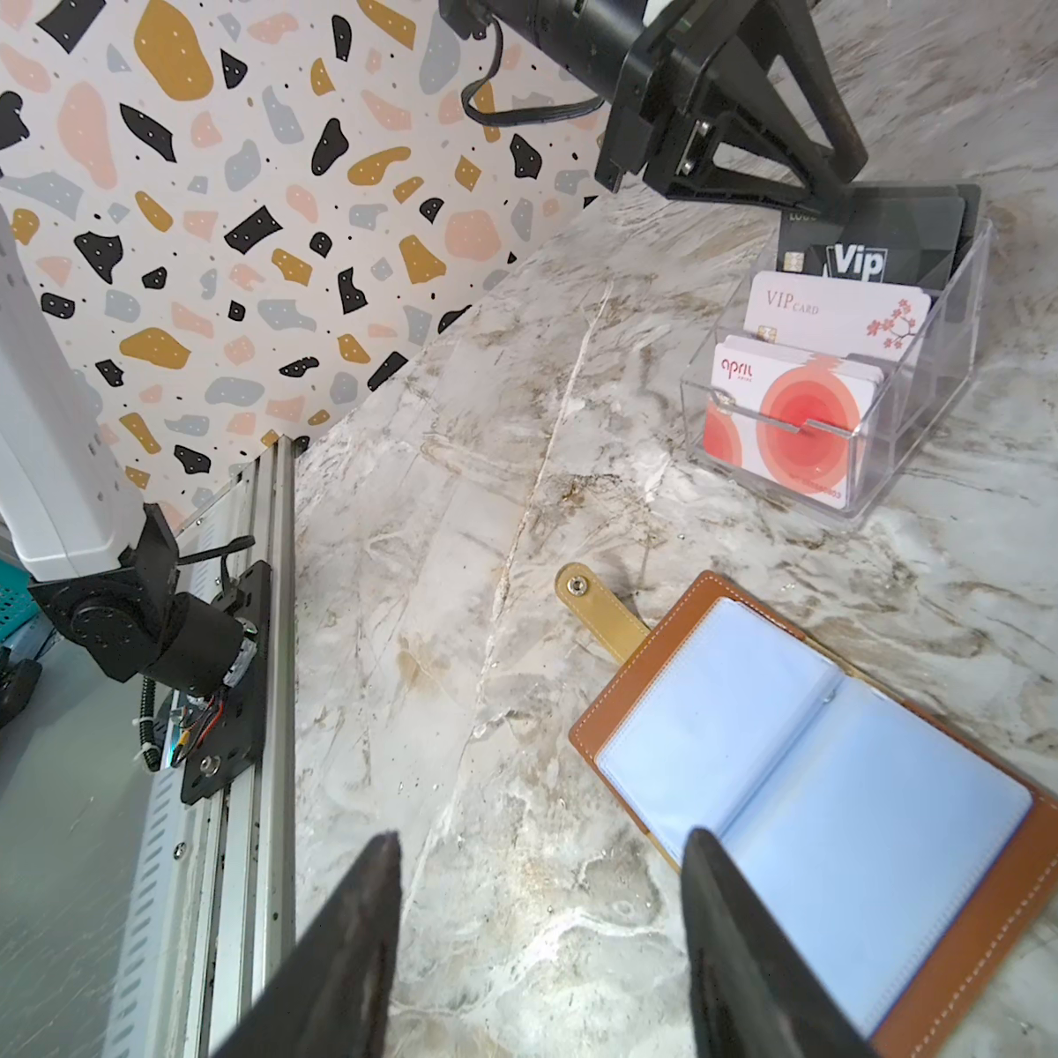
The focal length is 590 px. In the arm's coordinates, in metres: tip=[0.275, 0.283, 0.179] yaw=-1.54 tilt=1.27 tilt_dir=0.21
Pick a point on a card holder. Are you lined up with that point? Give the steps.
Card holder: at (1043, 850)
Going straight down, the gripper lands at: (774, 994)
Offset right in the picture ≈ 0.091 m
Offset up in the picture ≈ 0.027 m
Picture right, in the arm's axes = (cos(yaw), sin(yaw)) = (cos(-1.54), sin(-1.54)) = (0.031, -1.000)
Picture up, in the arm's axes = (-sin(yaw), cos(yaw)) = (1.000, 0.031)
Move = offset right × picture right + offset up × picture up = 0.091 × (0.031, -1.000) + 0.027 × (1.000, 0.031) = (0.030, -0.090) m
Target = tip + move = (0.275, 0.283) + (0.030, -0.090) = (0.305, 0.193) m
Distance to move = √(0.030² + (-0.090)²) = 0.095 m
Lined up (within 0.02 m)? 0.095 ≥ 0.02, so no
